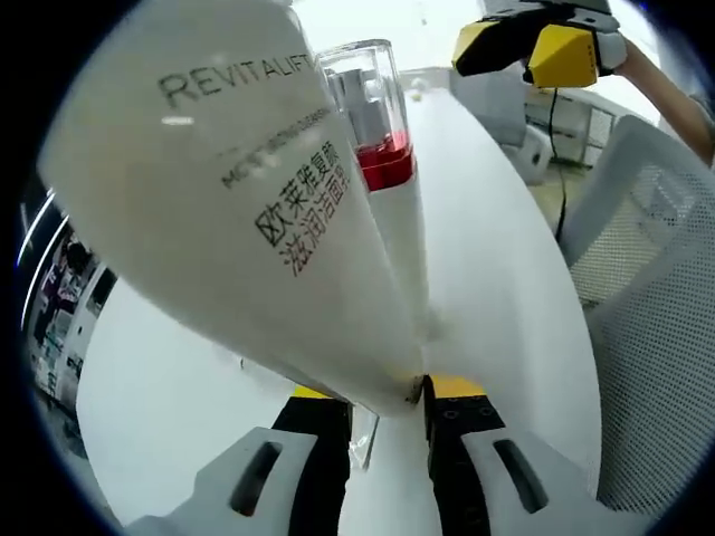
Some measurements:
Q: How far is the surface at (x=383, y=151) from where the picture was taken?
a: 42 millimetres
b: 16 millimetres
c: 67 millimetres
d: 26 millimetres
A: c
Q: Which is at a greater distance from the camera, the surface at (x=493, y=116) or the surface at (x=267, y=405)?
a: the surface at (x=493, y=116)
b: the surface at (x=267, y=405)
A: a
Q: How far away does the surface at (x=381, y=404) sit from the point where this was shot?
a: 193 millimetres
b: 48 millimetres
c: 96 millimetres
d: 389 millimetres
A: c
Q: Next, the distance between the surface at (x=381, y=404) and the surface at (x=383, y=151).
a: 31 millimetres
b: 56 millimetres
c: 184 millimetres
d: 102 millimetres
A: d
Q: From where the camera stands, is the surface at (x=426, y=147) or the surface at (x=409, y=452) closer?
a: the surface at (x=409, y=452)
b: the surface at (x=426, y=147)
A: a
Q: what is distance of the surface at (x=205, y=412) to the camera
a: 141 millimetres
b: 89 millimetres
A: a
